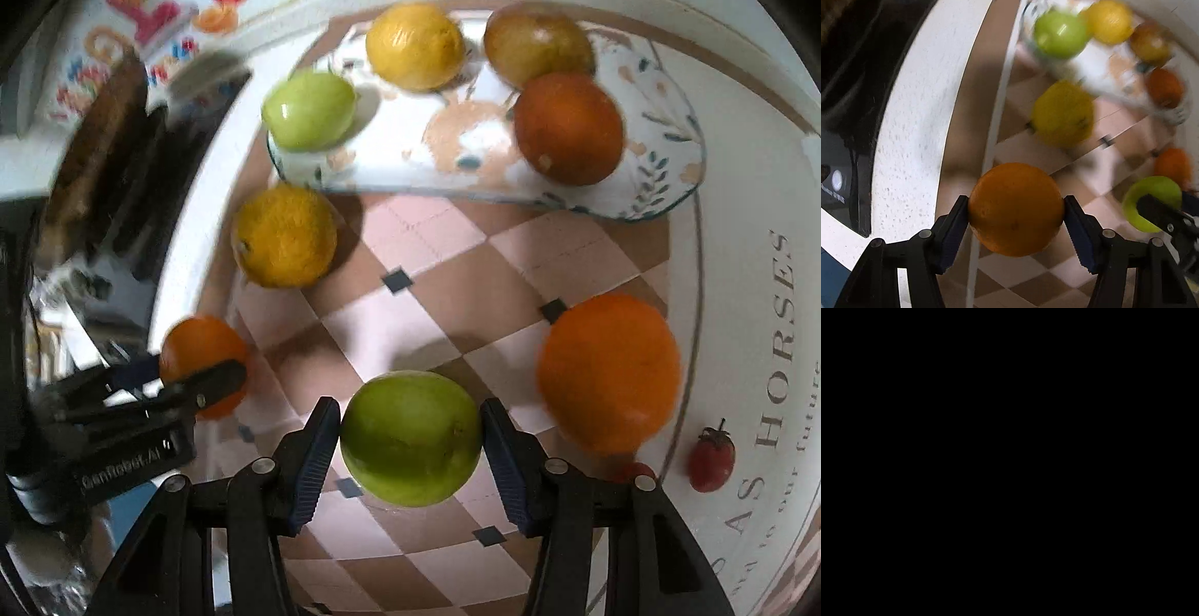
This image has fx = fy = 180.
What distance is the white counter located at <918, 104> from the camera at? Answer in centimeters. 16.9
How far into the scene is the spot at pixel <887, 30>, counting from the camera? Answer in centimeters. 17.0
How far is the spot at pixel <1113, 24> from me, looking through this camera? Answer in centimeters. 13.3
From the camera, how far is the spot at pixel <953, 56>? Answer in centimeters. 17.3
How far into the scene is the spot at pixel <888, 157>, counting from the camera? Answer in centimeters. 16.4
